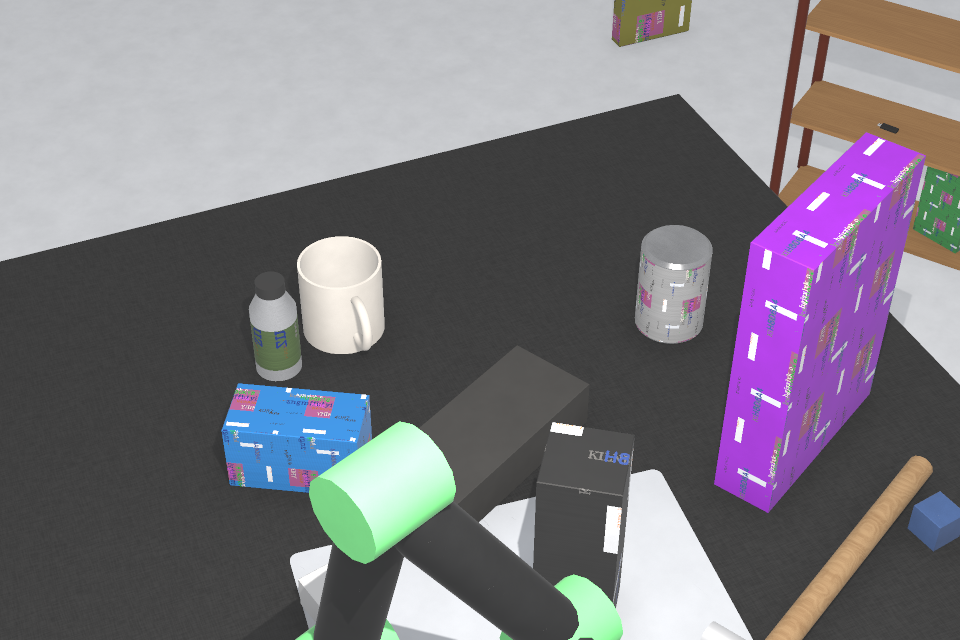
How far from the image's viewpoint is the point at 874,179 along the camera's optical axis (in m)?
1.364

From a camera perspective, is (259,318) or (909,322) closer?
(259,318)

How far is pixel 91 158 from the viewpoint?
307.6 centimetres

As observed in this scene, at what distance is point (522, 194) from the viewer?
185.0 centimetres

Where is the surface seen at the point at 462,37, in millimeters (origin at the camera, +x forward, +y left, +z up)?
(3428, 39, 630)

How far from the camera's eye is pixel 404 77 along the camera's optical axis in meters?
3.304

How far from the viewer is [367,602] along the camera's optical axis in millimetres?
1042

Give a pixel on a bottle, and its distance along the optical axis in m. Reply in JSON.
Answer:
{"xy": [274, 329], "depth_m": 1.557}

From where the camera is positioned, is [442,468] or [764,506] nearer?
[442,468]

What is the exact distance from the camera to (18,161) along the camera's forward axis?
3068 millimetres

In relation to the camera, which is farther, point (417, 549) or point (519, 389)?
point (519, 389)

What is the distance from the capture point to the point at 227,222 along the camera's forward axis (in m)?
1.807

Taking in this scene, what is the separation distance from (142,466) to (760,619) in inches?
24.08

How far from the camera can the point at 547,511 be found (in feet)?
4.092

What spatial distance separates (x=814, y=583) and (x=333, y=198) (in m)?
0.768

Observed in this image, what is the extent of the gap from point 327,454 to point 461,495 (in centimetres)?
13.6

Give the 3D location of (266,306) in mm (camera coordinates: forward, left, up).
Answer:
(1546, 215, 14)

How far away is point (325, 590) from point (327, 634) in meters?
0.046
